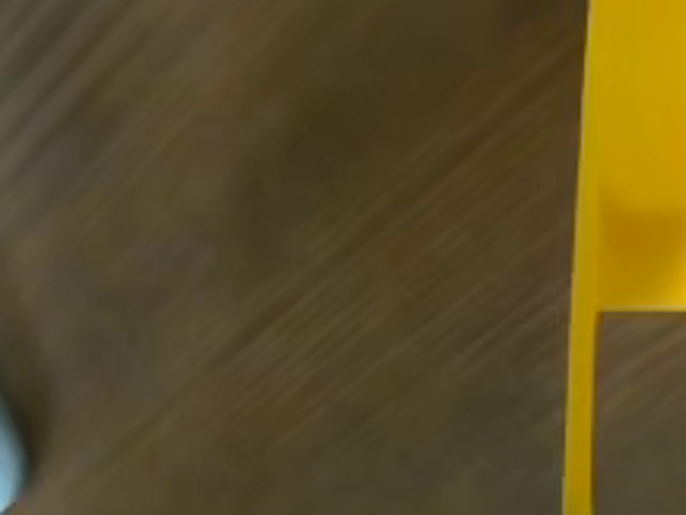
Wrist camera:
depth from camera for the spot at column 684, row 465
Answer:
14.9 centimetres
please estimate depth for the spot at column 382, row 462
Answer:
19.0 centimetres
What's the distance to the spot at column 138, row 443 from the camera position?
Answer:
23.7 centimetres
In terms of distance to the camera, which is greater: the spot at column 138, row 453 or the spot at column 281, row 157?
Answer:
the spot at column 138, row 453
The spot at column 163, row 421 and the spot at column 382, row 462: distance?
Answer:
5.9 centimetres
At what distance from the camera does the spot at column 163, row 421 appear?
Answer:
23.1 centimetres
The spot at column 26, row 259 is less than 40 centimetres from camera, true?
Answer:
yep
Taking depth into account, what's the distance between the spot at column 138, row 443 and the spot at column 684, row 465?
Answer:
12.7 centimetres
